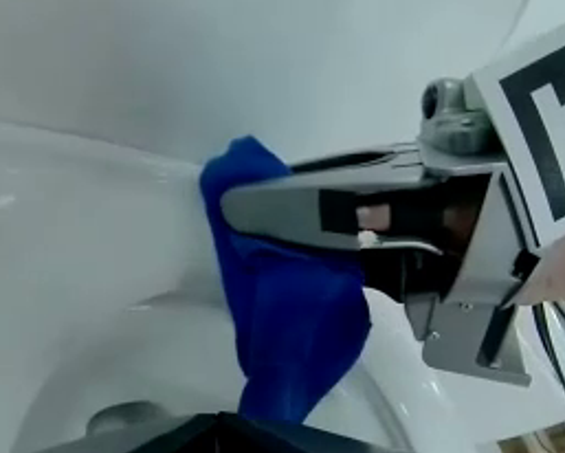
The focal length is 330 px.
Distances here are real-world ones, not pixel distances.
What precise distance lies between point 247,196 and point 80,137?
9.8cm

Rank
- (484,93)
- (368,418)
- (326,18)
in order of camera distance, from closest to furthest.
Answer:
(484,93) < (326,18) < (368,418)

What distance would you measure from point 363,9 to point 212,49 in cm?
9.8

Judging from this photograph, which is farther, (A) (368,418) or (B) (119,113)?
(A) (368,418)

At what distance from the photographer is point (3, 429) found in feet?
0.262

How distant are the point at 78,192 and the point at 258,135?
0.117 meters

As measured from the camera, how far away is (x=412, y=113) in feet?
0.852

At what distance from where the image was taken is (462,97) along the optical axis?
14.8 centimetres

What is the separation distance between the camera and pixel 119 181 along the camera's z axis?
167mm

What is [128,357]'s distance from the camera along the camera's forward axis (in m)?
0.246

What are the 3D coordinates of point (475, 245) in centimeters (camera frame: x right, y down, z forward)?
(6.8, 0.6, 11.2)

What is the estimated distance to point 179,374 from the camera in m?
0.282

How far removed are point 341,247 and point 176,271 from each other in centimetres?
8.5

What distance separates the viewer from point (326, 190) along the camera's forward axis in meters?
0.140

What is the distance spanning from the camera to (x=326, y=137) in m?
0.240

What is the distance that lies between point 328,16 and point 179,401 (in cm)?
34.0

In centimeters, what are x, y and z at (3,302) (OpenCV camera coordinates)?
(-10.7, 2.9, 9.9)

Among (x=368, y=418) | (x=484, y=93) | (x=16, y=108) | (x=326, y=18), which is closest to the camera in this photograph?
(x=484, y=93)

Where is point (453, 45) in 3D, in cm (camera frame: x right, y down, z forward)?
(13.4, -13.8, 23.4)

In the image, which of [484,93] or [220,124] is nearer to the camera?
[484,93]

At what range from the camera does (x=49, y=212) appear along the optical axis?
13.2 cm

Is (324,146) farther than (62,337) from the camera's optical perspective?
Yes
